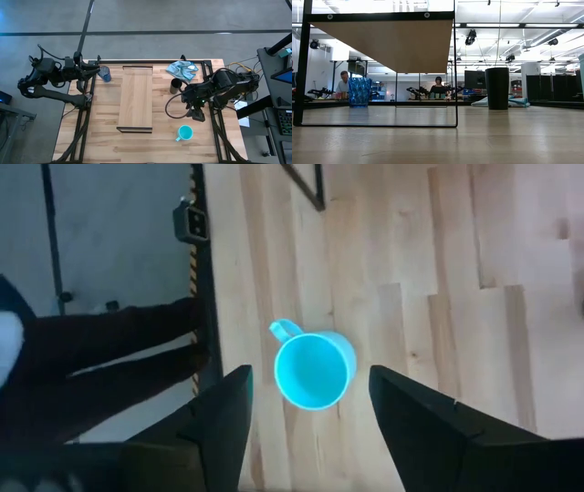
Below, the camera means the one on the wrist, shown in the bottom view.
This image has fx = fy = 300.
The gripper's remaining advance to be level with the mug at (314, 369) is 0.270 meters.
